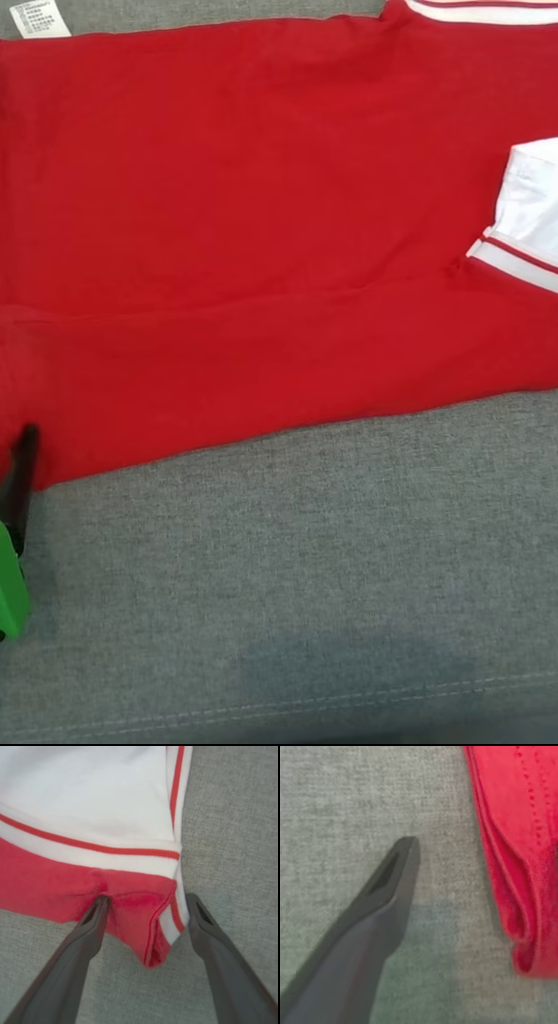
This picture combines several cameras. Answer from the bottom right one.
Query: How far away does the point at (425, 887) sit from the point where this was shot?
Result: 9.9 centimetres
Query: The point at (288, 782) is how far from the camera?
Result: 10.0 centimetres
Query: What depth would a depth sensor at the camera report for the point at (414, 967)?
Result: 10.0 centimetres
Query: camera to the point at (484, 921) distance pls
Result: 9.9 centimetres
Query: Compute the depth of the point at (487, 815) in camera coordinates.
Result: 9.6 centimetres
Query: Tell me the distance between the camera and the point at (283, 975).
Result: 10.1 centimetres
Query: The point at (487, 815) is how far from the point at (309, 939)?
Result: 5.8 centimetres
